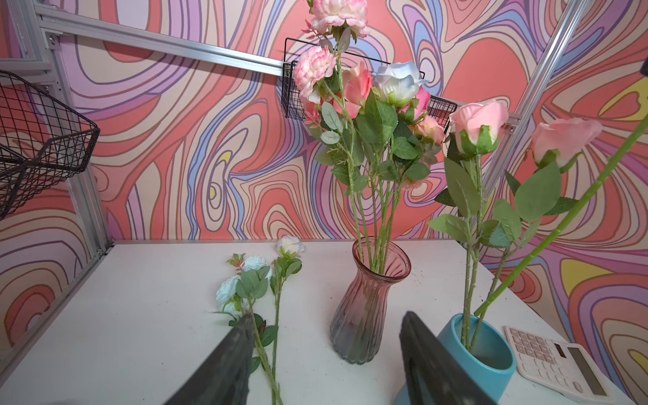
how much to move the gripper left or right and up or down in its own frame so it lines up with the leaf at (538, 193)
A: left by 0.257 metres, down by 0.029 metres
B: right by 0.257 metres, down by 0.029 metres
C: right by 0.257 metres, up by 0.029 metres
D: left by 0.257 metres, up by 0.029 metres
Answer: B
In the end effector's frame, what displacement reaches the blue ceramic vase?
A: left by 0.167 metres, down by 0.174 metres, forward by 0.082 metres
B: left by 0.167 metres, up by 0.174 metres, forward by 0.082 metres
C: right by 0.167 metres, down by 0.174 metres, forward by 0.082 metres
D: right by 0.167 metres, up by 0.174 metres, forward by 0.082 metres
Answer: C
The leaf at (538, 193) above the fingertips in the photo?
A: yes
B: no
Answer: A
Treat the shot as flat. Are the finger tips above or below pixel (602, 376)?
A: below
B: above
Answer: B
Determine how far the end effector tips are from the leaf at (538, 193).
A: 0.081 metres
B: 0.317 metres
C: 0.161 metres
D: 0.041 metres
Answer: B
